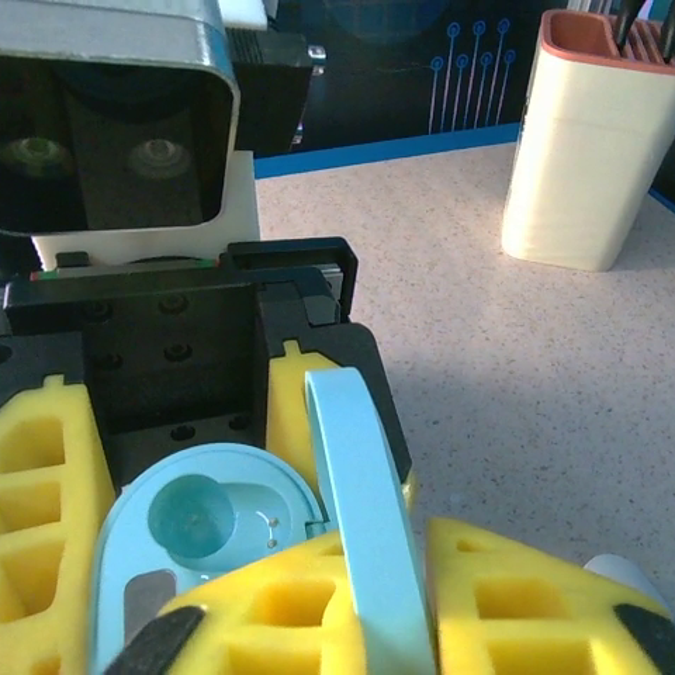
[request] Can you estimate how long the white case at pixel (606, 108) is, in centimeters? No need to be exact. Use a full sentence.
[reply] The length of the white case at pixel (606, 108) is about 20 centimetres.
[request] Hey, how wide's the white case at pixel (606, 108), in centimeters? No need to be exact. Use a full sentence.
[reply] The real-world width of the white case at pixel (606, 108) is close to 12 centimetres.
